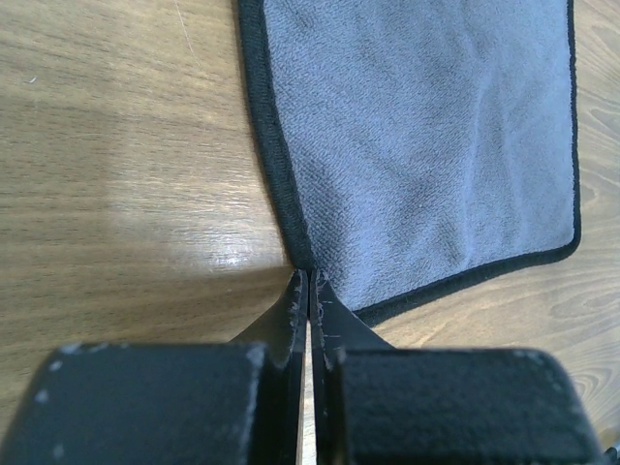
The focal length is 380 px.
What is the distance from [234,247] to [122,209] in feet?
0.129

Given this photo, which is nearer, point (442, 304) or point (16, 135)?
point (16, 135)

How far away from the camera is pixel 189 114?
0.128 metres

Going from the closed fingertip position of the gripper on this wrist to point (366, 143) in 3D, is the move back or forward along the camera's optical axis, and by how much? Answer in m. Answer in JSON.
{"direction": "forward", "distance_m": 0.021}

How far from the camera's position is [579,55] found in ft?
1.024

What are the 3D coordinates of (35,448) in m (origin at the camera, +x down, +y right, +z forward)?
(0.017, -0.021, 0.028)

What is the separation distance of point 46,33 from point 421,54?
159mm

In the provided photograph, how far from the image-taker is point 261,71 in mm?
141

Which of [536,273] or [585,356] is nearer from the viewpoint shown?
[536,273]

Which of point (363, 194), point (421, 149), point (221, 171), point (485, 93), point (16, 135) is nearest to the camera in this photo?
point (16, 135)

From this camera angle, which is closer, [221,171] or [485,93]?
[221,171]

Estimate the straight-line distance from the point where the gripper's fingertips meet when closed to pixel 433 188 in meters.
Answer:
0.087

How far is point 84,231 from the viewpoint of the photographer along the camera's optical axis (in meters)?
0.110

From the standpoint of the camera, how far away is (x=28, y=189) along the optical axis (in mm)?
102

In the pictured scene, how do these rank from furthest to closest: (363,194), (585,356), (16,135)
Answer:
(585,356) → (363,194) → (16,135)

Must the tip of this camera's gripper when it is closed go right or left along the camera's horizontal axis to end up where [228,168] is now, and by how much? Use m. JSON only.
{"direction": "left", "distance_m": 0.029}

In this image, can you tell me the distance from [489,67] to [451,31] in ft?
0.127

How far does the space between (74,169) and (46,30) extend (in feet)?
0.126

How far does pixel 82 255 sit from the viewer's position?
11.0 cm

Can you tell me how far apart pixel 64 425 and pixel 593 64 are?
1.422 feet

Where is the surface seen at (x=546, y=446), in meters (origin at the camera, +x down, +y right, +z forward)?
(0.016, 0.018, 0.028)

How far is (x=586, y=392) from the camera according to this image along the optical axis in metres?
0.328

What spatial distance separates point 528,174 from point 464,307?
0.109 metres

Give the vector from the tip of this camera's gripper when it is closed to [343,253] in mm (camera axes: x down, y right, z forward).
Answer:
(-8, 15, 12)

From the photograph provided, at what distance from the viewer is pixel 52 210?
0.106 meters

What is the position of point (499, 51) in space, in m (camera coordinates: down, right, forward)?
(-0.110, 0.116, 0.232)

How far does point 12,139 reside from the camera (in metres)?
0.100
